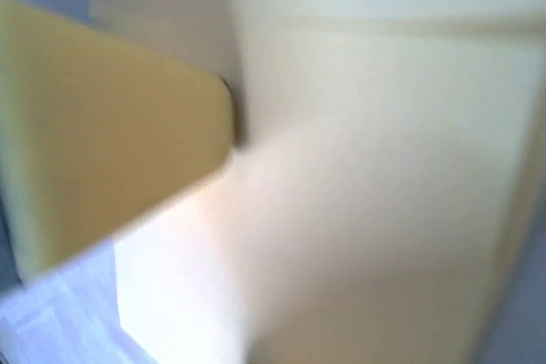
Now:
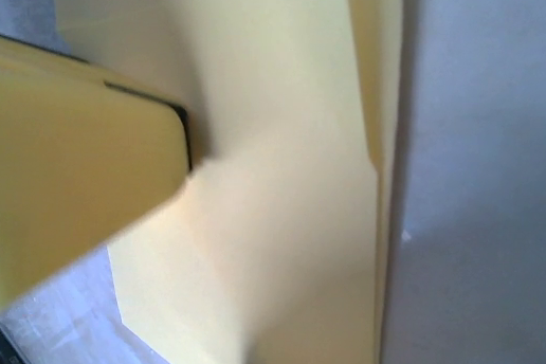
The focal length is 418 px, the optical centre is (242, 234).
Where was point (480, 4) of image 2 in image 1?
out of view
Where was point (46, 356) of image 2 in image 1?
[8, 334]
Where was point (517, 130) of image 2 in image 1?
out of view
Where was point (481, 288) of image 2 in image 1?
out of view
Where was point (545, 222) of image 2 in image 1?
out of view
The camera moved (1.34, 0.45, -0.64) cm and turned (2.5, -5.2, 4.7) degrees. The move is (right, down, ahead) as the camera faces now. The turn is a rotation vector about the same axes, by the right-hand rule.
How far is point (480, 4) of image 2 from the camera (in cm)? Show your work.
Match in image 1: out of view, so can't triangulate
Estimated depth ~ 4.1 cm
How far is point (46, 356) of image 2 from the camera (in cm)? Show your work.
Match in image 1: (8, 334)
Lens distortion: small
Without the rotation = (8, 334) rotated by (-2.5, 5.2, -4.7) degrees = (62, 365)
Disparity in x = 62 - 46 = 16 px
Pixels from centre = 62 - 242 = -180 px
Depth = (focal length * move right - pixels from centre * move ahead) / disparity = (418 * 1.34 - (-180) * (-0.64)) / 16 = (560.12 - 115.2) / 16 = 444.92 / 16 = 27.8 cm
